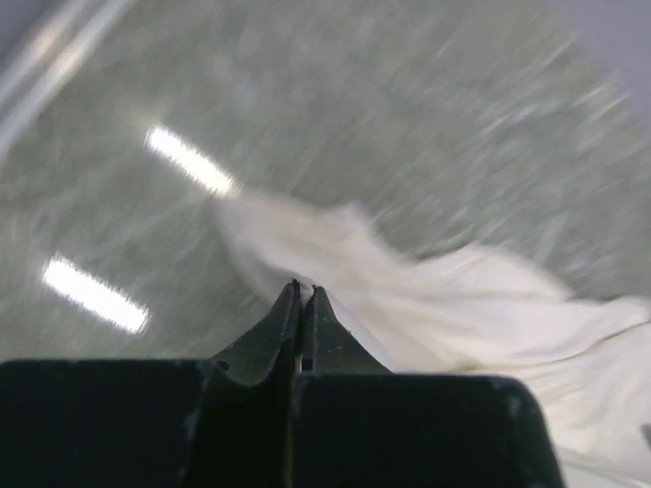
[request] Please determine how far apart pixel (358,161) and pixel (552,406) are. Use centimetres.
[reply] 35.7 cm.
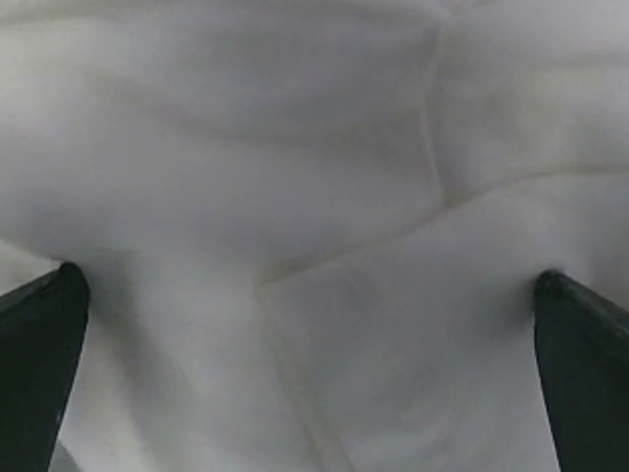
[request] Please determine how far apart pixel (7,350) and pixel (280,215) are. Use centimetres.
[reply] 4.9 cm.
